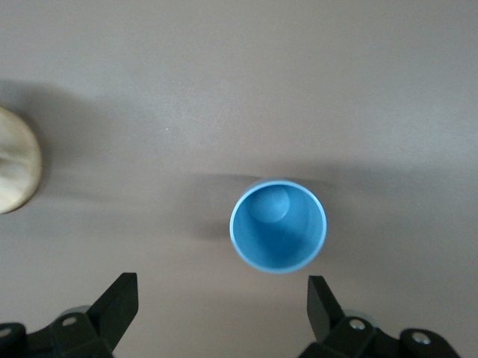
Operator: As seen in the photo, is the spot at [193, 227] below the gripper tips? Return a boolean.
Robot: False
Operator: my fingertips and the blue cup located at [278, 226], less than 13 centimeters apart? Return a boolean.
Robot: False
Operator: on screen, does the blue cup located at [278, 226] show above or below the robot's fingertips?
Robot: Above
